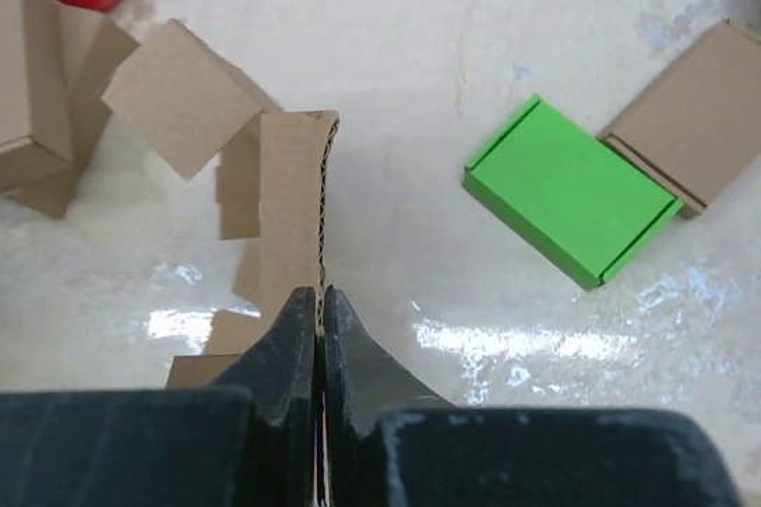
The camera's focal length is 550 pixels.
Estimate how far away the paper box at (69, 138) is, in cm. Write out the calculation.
Actual size: about 18.3 cm
Endpoints: (50, 215), (101, 15)
Size in the image = sqrt((101 - 50)^2 + (215 - 15)^2) = 206 px
Depth = focal length * actual size / size in the image = 550 * 18.3 / 206 = 48.9 cm
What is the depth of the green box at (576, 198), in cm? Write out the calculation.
Actual size: about 13.0 cm
Endpoints: (497, 132), (637, 249)
Size in the image = sqrt((637 - 497)^2 + (249 - 132)^2) = 182 px
Depth = focal length * actual size / size in the image = 550 * 13.0 / 182 = 39.3 cm
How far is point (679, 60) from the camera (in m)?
0.41
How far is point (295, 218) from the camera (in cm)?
17.5
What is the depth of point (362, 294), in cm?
43.2
